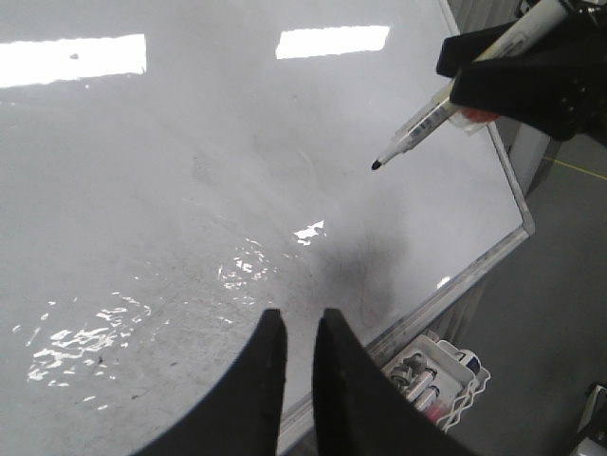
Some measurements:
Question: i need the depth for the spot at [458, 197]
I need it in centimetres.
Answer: 53.0 cm

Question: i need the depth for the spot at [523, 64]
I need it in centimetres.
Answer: 24.2 cm

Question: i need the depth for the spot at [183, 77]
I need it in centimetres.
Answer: 31.1 cm

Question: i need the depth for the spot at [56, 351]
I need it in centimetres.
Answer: 22.4 cm

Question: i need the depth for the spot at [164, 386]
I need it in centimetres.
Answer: 7.7 cm

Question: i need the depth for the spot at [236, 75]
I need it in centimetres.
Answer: 34.4 cm

